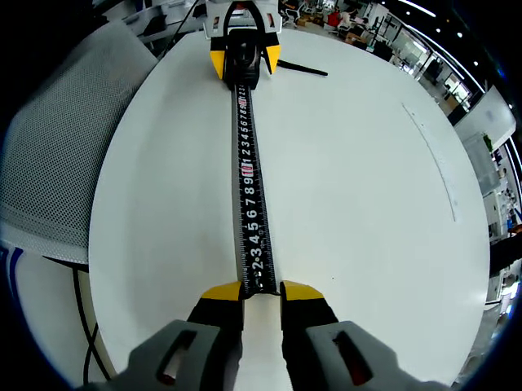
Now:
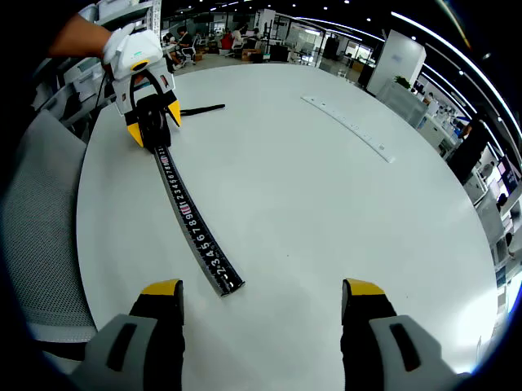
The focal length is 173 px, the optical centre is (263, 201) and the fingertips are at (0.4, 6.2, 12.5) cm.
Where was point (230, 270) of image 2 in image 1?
[268, 270]
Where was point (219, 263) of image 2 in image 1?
[260, 256]
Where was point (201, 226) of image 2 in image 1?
[259, 199]
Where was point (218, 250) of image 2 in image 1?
[265, 239]
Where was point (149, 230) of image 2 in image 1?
[192, 175]
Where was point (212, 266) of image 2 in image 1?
[249, 256]
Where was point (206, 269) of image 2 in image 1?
[241, 254]
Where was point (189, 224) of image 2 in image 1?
[245, 191]
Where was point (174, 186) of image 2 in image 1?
[243, 135]
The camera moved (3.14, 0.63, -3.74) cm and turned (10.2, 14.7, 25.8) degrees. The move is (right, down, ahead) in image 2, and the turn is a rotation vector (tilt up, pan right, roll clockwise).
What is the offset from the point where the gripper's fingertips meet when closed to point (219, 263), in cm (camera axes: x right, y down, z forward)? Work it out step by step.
Match in image 1: (260, 256)
Lens distortion: too large to triangulate
Depth by eye ≈ 14.9 cm
Right of the camera ≈ -4.1 cm
Down from the camera ≈ 5.8 cm
Offset = (right, down, depth) - fingertips = (-4.1, 5.8, 14.9) - (0.4, 6.2, 12.5) = (-4.5, -0.4, 2.4) cm
Between the fingers? no
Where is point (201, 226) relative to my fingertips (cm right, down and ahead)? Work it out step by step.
Match in image 1: (259, 199)
Lens distortion: too large to triangulate
Depth by eye ≈ 16.9 cm
Right of the camera ≈ -6.4 cm
Down from the camera ≈ 2.6 cm
Offset = (right, down, depth) - fingertips = (-6.4, 2.6, 16.9) - (0.4, 6.2, 12.5) = (-6.8, -3.6, 4.4) cm
Between the fingers? no
